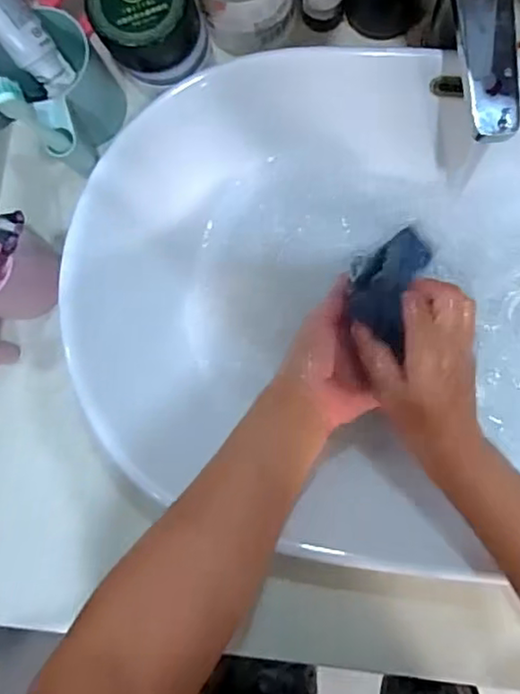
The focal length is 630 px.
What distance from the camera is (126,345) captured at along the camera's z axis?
1.704ft

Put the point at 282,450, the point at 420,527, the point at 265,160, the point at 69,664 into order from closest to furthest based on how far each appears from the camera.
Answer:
the point at 69,664, the point at 282,450, the point at 420,527, the point at 265,160

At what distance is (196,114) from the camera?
20.24 inches

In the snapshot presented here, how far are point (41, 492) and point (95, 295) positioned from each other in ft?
0.570

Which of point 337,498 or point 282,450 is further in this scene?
point 337,498

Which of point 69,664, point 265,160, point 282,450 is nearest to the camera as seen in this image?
point 69,664

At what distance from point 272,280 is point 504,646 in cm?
34.9

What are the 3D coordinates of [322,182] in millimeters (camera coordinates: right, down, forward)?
(56, -150, 557)

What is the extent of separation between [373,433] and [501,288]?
0.585 feet

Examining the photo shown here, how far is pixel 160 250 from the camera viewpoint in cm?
53.3

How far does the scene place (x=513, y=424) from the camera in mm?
559

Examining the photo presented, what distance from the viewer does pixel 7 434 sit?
0.552m

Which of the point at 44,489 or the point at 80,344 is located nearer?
the point at 80,344

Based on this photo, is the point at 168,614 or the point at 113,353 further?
the point at 113,353

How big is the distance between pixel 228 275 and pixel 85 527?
9.36 inches

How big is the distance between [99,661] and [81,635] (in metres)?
0.019

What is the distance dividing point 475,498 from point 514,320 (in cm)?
21.4

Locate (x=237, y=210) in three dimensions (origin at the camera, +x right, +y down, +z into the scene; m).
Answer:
(-0.020, -0.122, 0.553)

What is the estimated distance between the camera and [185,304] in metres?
0.550

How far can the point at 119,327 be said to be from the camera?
517mm

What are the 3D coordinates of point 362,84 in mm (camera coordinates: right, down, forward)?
(89, -228, 525)

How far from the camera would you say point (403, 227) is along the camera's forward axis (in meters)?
0.553

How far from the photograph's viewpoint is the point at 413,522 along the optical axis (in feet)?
1.630
